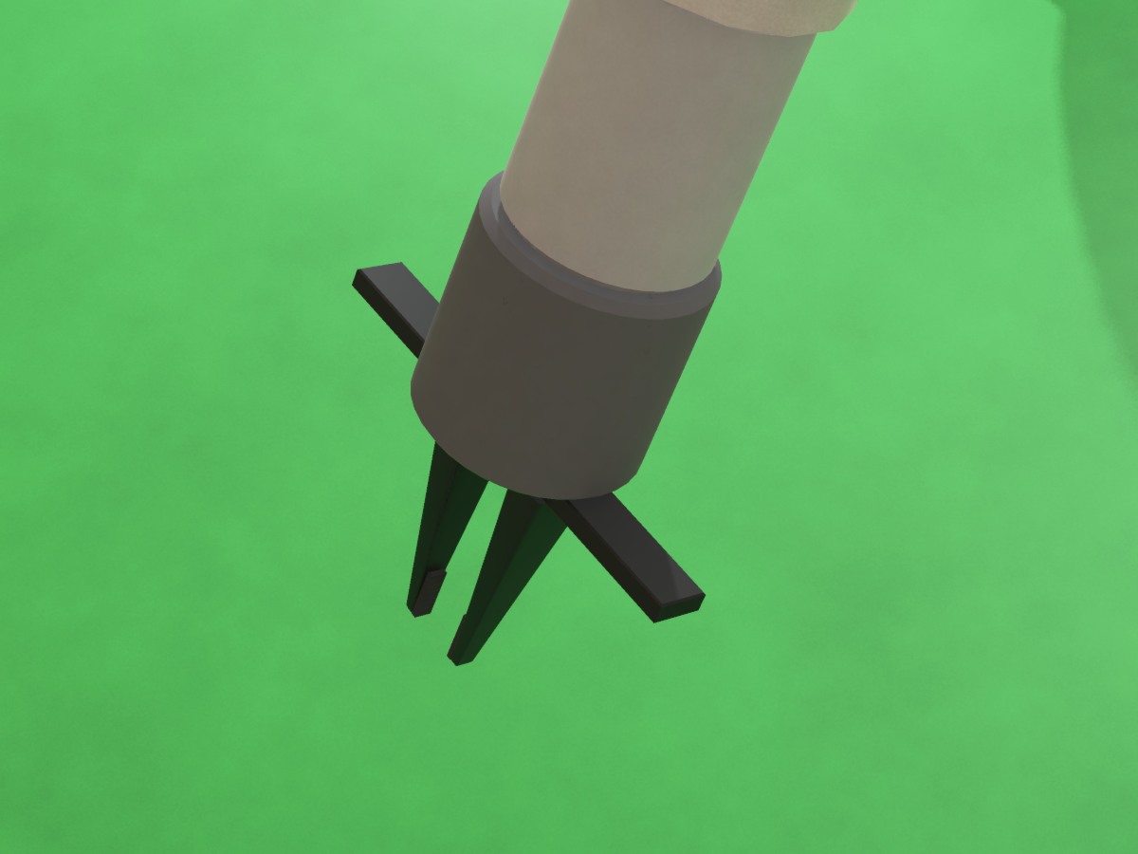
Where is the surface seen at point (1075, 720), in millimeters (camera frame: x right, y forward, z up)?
(156, 890, -91)

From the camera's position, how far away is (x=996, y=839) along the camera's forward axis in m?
0.867

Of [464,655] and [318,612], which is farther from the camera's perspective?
[318,612]

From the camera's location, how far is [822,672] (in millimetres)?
897

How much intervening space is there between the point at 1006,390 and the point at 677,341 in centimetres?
32.8

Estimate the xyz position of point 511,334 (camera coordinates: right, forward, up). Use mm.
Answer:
(-13, 649, 21)

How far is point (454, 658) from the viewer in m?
0.727

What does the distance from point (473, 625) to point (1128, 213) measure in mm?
382

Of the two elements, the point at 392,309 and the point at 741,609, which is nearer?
the point at 392,309

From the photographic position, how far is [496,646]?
898 mm

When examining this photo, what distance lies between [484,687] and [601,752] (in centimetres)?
4.2

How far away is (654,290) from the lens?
2.107 ft

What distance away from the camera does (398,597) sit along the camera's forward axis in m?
0.907

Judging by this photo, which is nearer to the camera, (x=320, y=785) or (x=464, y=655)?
(x=464, y=655)

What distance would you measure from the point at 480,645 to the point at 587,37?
17.8 centimetres

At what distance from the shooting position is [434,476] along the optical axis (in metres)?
0.714

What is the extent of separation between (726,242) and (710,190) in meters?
0.363

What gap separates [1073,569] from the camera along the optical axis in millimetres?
921

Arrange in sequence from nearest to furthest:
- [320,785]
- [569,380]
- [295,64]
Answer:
[569,380] → [320,785] → [295,64]

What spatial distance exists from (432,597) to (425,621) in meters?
0.168

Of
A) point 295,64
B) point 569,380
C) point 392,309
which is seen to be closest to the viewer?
point 569,380

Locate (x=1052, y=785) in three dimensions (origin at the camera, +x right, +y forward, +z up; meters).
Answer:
(0.147, 0.877, -0.109)

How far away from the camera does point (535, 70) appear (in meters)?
1.031
